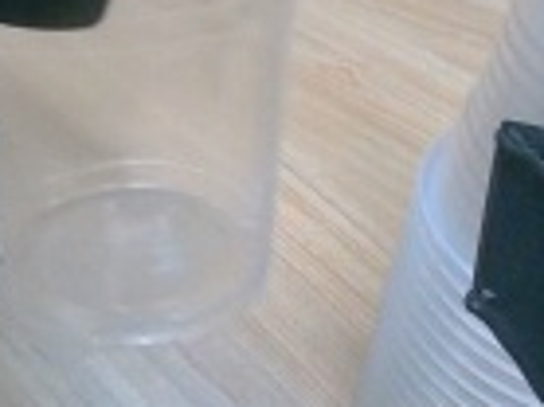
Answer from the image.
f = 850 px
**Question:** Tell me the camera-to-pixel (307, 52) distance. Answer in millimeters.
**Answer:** About 387 millimeters.

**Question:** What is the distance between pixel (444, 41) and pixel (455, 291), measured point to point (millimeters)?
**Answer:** About 258 millimeters apart.

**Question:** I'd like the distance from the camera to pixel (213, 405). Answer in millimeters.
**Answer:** Pixel (213, 405) sits about 243 millimeters away.

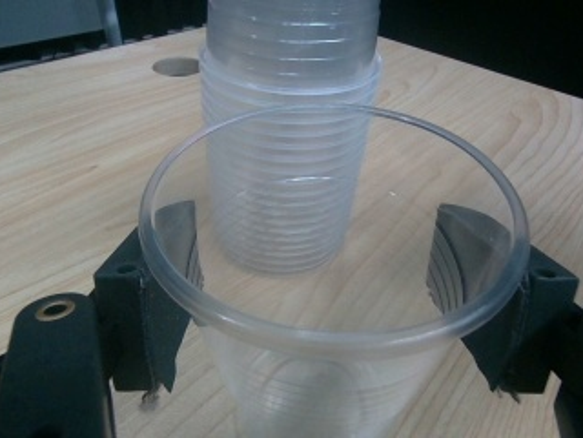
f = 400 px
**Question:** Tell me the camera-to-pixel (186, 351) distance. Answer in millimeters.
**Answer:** About 154 millimeters.

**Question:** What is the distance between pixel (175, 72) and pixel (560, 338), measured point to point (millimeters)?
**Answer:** About 375 millimeters apart.

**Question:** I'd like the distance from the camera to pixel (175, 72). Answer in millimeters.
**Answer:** Pixel (175, 72) sits about 371 millimeters away.

